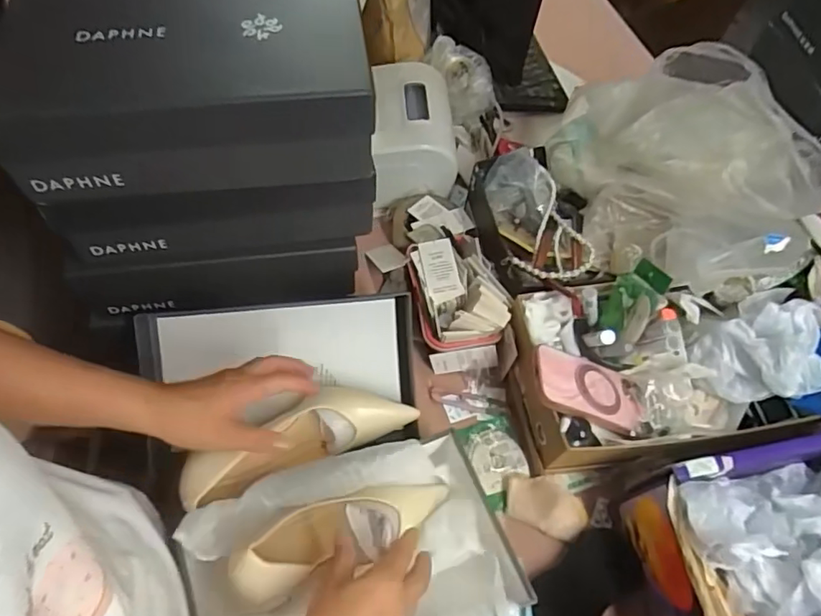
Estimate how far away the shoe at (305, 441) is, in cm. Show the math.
Edges: (181, 503), (415, 408)
True size across the line of sight ≈ 27.4 cm
Apparent size = √((415 - 181)² + (503 - 408)²) = 253 px
Focal length ≈ 550 px
Depth = focal length · true size / apparent size = 550 · 27.4 / 253 = 59.6 cm
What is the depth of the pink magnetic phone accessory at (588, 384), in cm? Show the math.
Edges: (536, 371), (639, 409)
True size across the line of sight ≈ 11.6 cm
Apparent size = √((639 - 536)² + (409 - 371)²) = 110 px
Depth = focal length · true size / apparent size = 550 · 11.6 / 110 = 58.0 cm
